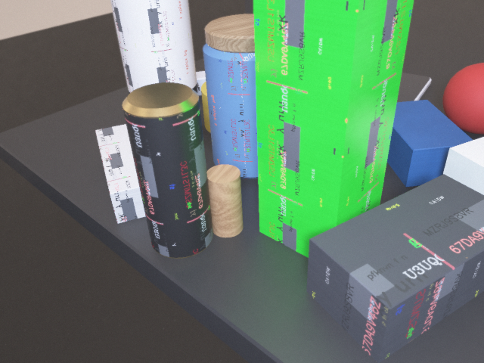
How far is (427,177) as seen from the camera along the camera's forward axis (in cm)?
42.7

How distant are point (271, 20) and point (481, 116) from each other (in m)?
0.309

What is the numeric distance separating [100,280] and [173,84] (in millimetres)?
1450

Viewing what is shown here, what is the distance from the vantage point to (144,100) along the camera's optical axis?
29.8 centimetres

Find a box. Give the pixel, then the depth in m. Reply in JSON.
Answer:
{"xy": [421, 142], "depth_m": 0.417}

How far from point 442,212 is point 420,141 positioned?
0.408 feet

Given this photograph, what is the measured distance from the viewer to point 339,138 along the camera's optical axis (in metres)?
0.281

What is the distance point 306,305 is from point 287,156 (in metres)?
0.108

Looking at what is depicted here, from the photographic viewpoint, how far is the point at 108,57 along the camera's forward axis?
12.225ft

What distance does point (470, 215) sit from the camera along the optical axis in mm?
310

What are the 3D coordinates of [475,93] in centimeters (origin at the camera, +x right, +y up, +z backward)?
(24.7, 9.3, -46.8)

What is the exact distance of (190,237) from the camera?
348 millimetres

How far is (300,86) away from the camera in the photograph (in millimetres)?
283

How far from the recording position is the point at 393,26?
0.274 metres

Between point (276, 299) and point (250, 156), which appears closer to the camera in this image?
point (276, 299)

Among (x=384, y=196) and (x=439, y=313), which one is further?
(x=384, y=196)

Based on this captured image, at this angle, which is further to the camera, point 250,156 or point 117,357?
point 117,357

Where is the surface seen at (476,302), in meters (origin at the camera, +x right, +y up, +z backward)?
(0.166, -0.086, -0.314)
